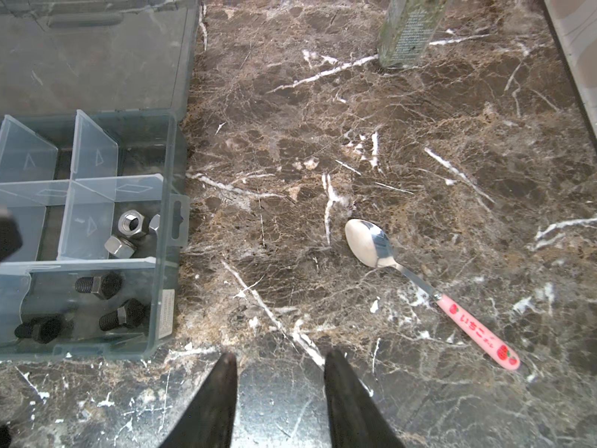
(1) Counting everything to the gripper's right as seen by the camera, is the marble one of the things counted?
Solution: Yes
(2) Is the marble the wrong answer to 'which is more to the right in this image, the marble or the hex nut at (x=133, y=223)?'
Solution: No
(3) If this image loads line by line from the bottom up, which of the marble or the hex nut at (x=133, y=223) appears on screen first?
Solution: The hex nut
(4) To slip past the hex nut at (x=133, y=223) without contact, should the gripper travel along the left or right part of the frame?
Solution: Right
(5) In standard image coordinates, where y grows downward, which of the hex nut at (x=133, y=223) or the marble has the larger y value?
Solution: The hex nut
